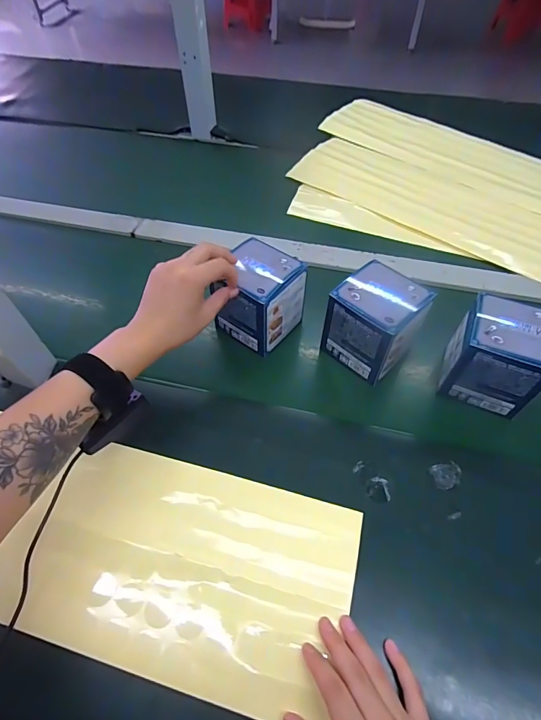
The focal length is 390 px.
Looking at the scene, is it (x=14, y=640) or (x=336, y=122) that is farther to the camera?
(x=336, y=122)

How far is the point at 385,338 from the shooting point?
391mm

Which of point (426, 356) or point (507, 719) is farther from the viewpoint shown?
point (426, 356)

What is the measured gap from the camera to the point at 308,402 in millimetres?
554

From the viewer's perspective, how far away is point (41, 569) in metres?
0.324

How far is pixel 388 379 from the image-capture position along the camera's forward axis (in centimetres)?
53.3

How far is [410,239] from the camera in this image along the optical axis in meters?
0.598

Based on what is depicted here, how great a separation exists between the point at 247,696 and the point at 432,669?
14.1 centimetres

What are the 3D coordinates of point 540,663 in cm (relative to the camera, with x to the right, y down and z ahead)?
(20.9, 23.5, 29.6)

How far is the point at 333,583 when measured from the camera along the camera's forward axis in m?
0.328

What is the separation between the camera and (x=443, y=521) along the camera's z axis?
36.2 centimetres

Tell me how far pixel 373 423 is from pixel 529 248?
0.358 metres

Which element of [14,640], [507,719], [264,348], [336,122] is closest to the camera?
[507,719]

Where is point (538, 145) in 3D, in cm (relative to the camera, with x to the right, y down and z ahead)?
(55.6, -44.3, 82.5)

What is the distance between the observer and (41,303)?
0.537 metres

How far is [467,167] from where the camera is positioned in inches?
26.94

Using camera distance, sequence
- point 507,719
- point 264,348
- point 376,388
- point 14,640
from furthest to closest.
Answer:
point 376,388, point 264,348, point 14,640, point 507,719

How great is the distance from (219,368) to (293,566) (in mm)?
264

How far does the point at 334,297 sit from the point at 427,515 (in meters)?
0.232

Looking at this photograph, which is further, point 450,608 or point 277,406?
point 277,406

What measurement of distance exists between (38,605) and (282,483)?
0.978 feet

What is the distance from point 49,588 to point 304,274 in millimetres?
384

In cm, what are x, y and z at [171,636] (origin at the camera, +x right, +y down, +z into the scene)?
(-7.8, 21.9, 30.3)
